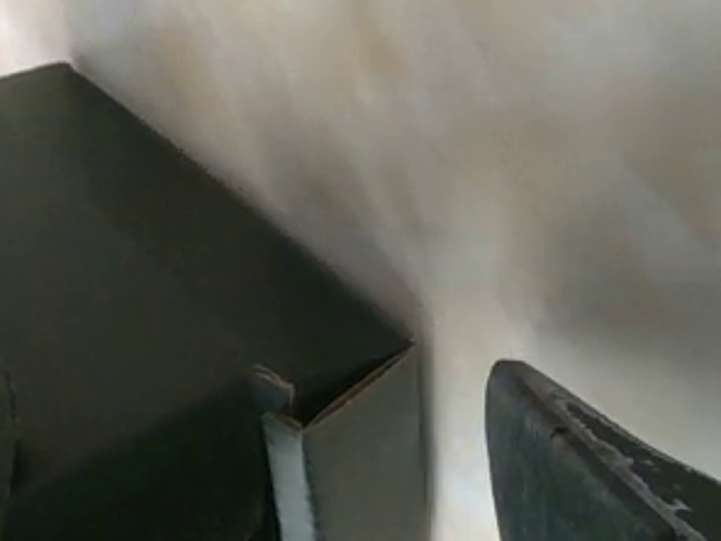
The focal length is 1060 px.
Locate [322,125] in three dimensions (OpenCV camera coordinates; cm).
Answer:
(-0.7, -2.5, 17.8)

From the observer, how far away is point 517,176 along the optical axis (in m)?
0.15

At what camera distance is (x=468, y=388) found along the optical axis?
178 mm

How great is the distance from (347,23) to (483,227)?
38mm

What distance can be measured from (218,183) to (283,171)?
24mm

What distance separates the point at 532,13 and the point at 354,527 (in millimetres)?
97

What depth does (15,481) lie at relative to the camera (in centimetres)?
14.7

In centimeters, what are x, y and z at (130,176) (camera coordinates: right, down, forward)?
(-4.7, -1.9, 21.2)

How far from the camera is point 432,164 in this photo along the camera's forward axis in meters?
0.16

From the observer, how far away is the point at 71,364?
0.550 feet

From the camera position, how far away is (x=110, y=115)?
0.23 meters

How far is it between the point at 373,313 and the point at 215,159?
52mm

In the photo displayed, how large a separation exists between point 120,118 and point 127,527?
103mm

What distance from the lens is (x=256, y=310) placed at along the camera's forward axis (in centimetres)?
18.4

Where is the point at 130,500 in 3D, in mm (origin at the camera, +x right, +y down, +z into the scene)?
(-35, 35, 160)

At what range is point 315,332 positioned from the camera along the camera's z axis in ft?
0.59

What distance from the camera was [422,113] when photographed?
0.16 metres
